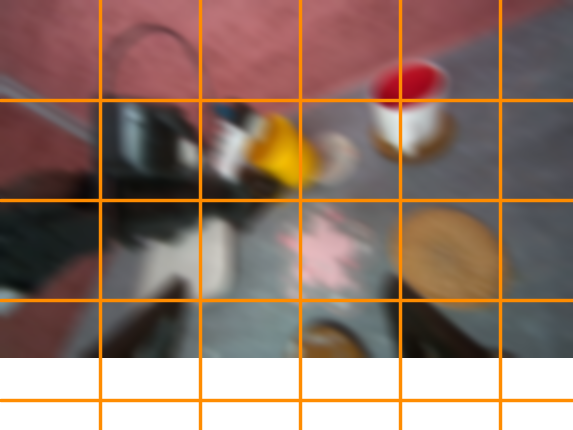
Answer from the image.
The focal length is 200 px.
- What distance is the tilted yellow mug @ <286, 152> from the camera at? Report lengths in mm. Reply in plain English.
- The range from the camera to the tilted yellow mug @ <286, 152> is 275 millimeters.
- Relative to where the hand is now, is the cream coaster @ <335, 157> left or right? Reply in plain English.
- In the photo, the cream coaster @ <335, 157> is found to the right of the gripper.
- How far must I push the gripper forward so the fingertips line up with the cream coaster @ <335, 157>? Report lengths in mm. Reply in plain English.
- Along the tool axis, the cream coaster @ <335, 157> sits beyond the tool tip by 287 millimeters.
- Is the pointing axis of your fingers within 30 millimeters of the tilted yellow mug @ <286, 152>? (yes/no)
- Yes.
